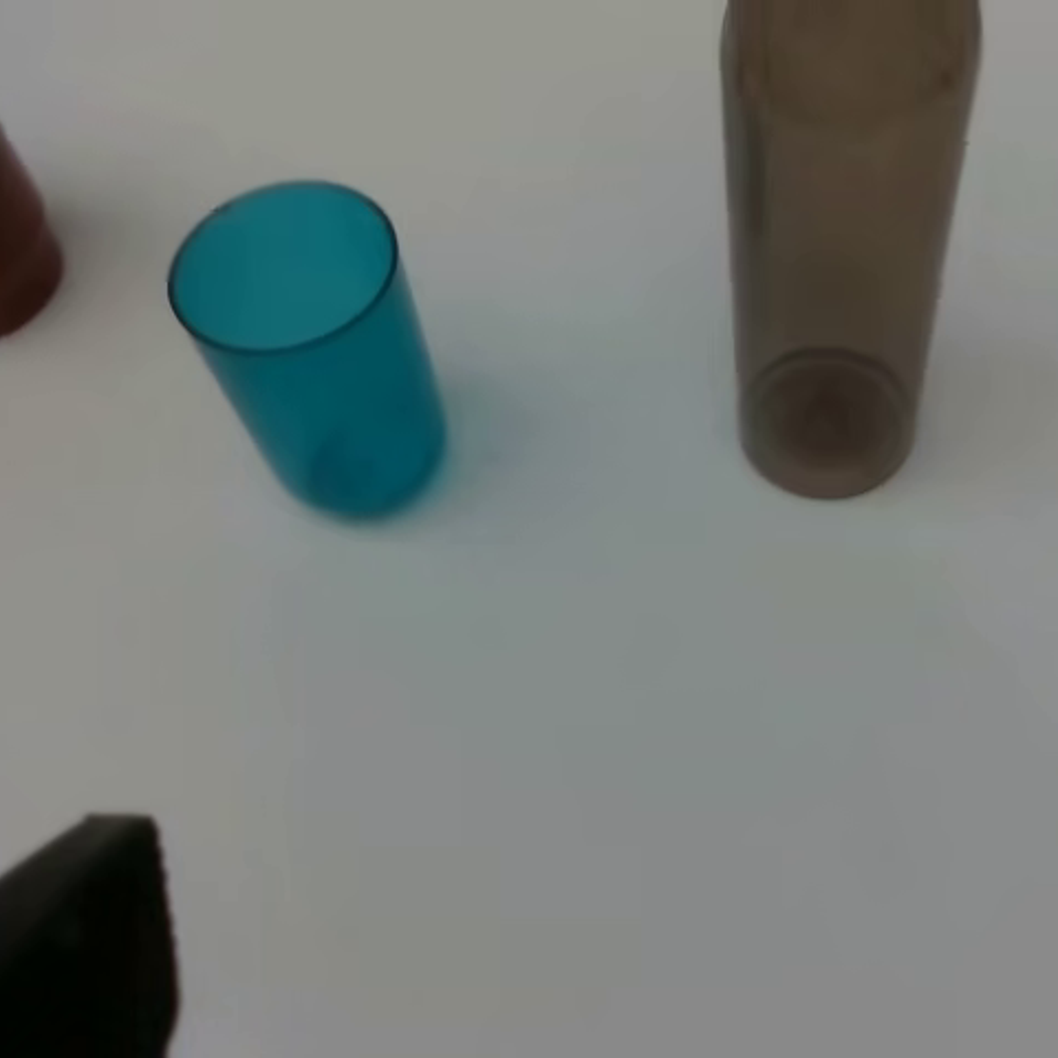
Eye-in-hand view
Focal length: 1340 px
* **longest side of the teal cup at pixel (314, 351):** 11.2 cm.
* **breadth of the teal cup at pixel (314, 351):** 6.4 cm.
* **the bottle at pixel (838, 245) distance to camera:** 35.1 cm.
